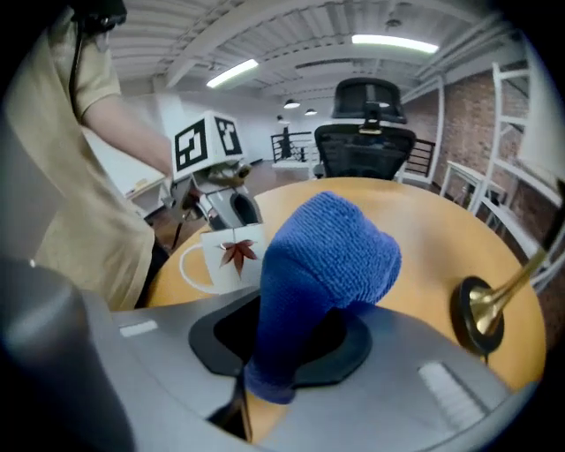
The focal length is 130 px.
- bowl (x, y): Not in the image.
